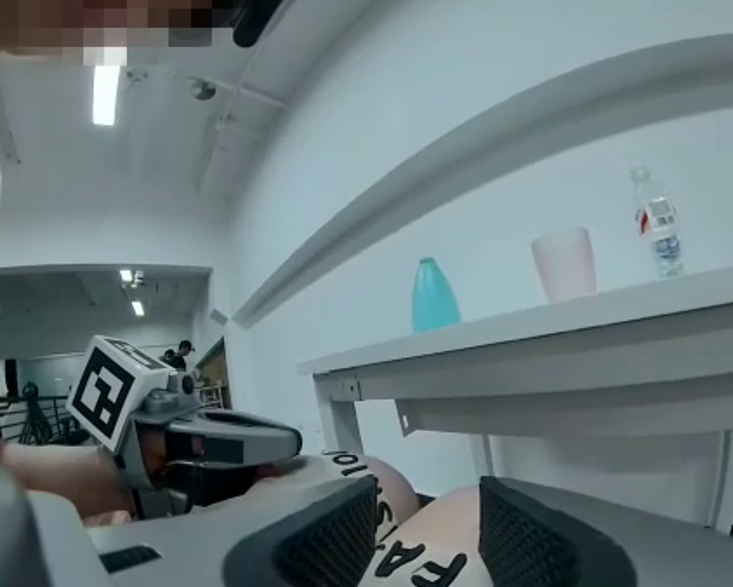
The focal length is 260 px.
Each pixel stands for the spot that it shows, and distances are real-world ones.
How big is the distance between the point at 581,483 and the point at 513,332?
82.2 centimetres

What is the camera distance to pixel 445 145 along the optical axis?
0.939m

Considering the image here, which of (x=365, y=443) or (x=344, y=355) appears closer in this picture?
(x=344, y=355)

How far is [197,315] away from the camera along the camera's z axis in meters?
4.903

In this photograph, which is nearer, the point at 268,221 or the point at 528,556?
the point at 528,556

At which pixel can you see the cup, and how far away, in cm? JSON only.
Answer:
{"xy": [563, 264], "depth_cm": 25.7}

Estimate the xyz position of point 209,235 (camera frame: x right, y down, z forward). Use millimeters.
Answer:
(-2080, -817, 3420)

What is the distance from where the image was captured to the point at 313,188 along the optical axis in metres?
1.663

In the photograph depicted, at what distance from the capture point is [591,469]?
48.3 centimetres

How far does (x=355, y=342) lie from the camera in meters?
1.442

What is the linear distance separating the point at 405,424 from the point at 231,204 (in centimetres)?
401.6

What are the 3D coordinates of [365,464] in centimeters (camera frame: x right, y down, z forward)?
(-0.7, 16.5, 22.2)

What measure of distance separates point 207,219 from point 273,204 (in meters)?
1.863

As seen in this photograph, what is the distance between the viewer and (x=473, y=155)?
37.91 inches

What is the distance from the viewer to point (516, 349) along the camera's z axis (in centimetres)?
20.1

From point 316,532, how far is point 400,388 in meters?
0.270

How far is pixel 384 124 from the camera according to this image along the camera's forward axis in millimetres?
1192

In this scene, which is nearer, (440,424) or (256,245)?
(440,424)

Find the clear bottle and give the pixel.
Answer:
(662, 237)
